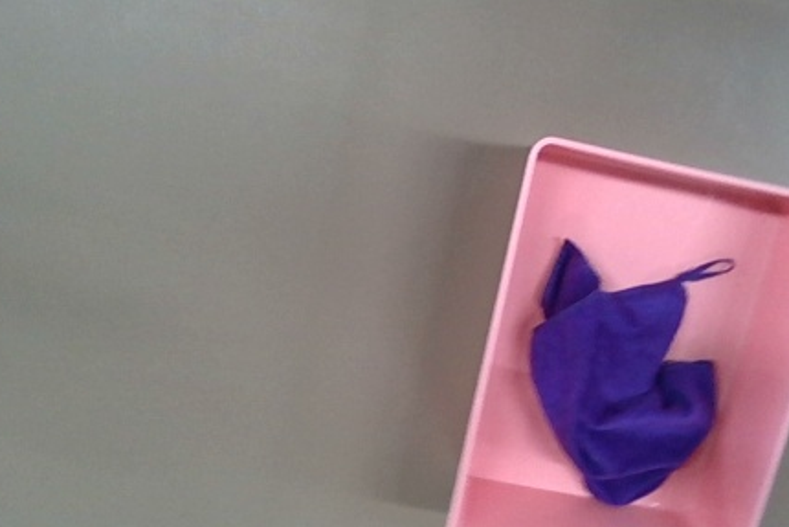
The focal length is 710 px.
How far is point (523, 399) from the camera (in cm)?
63.4
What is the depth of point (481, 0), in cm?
55.5
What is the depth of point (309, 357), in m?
0.620
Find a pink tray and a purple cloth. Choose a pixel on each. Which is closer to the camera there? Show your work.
Pink tray: pixel (784, 404), depth ≈ 54.4 cm
Purple cloth: pixel (619, 375), depth ≈ 60.9 cm
Depths: 54.4 < 60.9
Answer: pink tray
